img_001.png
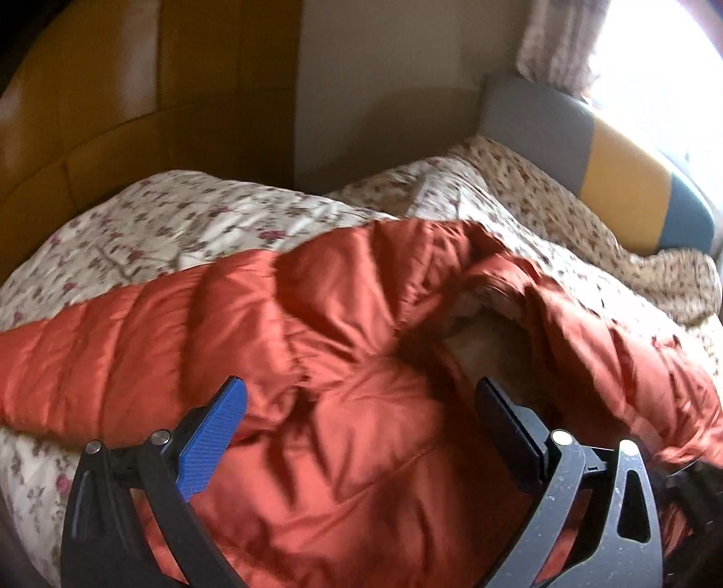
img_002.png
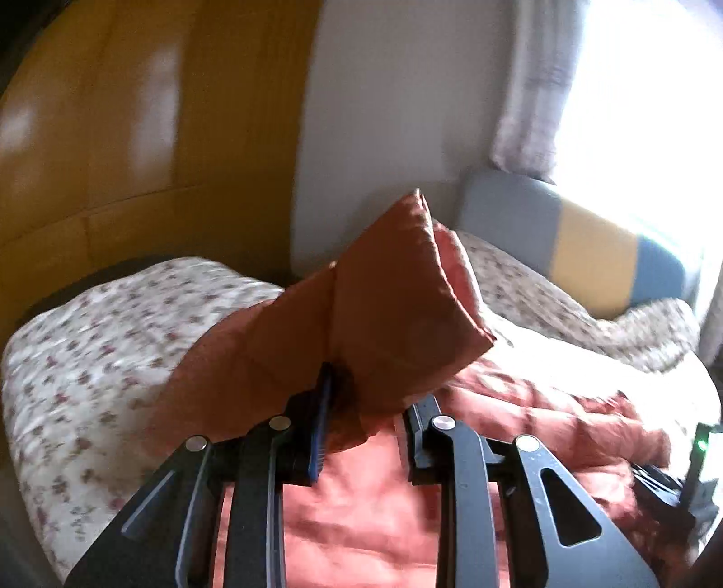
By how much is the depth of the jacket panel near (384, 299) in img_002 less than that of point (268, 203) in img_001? 24.9 centimeters.
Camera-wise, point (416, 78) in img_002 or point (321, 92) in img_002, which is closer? Point (416, 78) in img_002.
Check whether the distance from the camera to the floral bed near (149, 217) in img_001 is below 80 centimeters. Yes.
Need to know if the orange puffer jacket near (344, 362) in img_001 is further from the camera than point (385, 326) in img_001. No.
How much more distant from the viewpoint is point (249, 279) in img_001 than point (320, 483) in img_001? 7.7 centimeters.
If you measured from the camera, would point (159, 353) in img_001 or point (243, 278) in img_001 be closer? Point (159, 353) in img_001.
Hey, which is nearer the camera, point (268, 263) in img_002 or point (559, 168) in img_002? Point (559, 168) in img_002.
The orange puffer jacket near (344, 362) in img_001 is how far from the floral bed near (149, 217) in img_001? 39.4 centimeters.
